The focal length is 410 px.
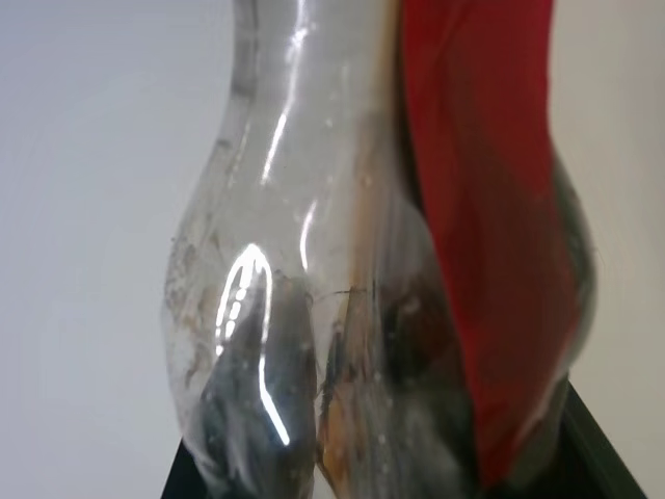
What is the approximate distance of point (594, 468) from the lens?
0.064 m

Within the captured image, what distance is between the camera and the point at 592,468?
64mm
